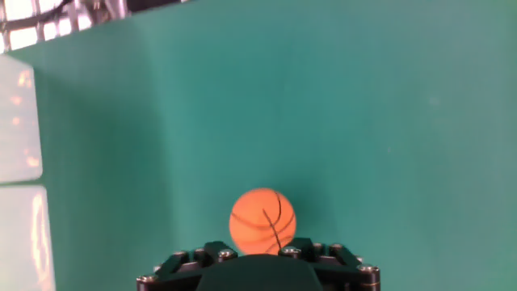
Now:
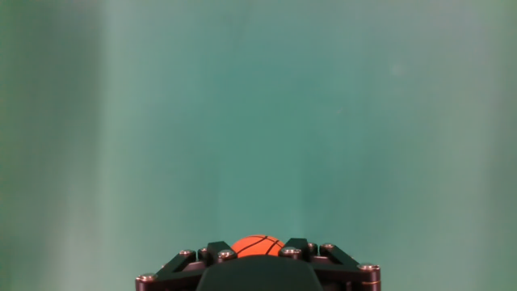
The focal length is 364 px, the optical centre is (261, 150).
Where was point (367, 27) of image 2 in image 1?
[410, 95]
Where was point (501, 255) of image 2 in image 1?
out of view
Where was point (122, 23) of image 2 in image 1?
[175, 139]
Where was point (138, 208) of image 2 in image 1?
out of view
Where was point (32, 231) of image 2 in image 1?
out of view
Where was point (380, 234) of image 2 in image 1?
out of view
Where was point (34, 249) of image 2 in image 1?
out of view
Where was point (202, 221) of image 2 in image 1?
out of view
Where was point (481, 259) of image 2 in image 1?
out of view
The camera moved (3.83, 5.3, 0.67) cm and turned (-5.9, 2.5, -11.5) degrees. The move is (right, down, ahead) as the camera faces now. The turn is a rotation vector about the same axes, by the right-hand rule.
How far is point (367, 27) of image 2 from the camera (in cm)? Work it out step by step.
In image 1: (410, 95)
Lens distortion: small
Corrected for the turn = (410, 95) rotated by (5.9, -2.5, 11.5) degrees = (406, 87)
Shift in y = 87 - 27 = 60 px
Pixels from centre = 87 - 150 = -63 px
Depth = (focal length * move down - pixels from centre * move ahead) / shift = (364 * 5.3 - (-63) * 0.67) / 60 = (1929.2 - (-42.21)) / 60 = 1971.41 / 60 = 32.9 cm
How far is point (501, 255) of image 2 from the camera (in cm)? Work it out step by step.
In image 1: out of view, so can't triangulate
Depth by eye ≈ 34.3 cm
